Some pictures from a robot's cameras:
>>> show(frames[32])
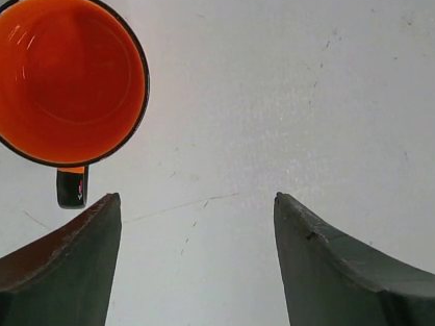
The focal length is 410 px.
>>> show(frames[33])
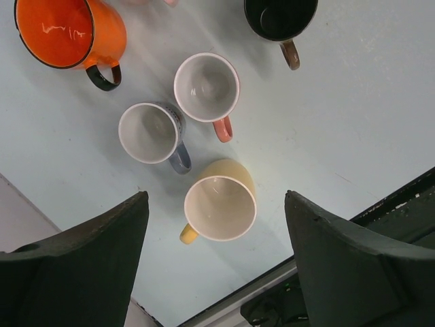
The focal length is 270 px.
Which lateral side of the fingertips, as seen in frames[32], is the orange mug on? left
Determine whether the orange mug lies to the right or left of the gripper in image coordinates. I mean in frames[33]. left
